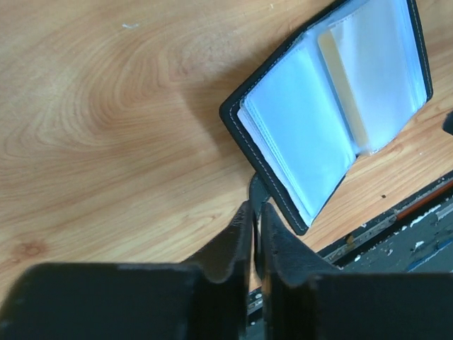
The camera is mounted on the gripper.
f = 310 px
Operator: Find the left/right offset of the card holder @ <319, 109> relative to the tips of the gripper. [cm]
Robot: I'd say 3.7 cm right.
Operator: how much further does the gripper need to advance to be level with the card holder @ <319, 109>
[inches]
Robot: Approx. 2.6 in.
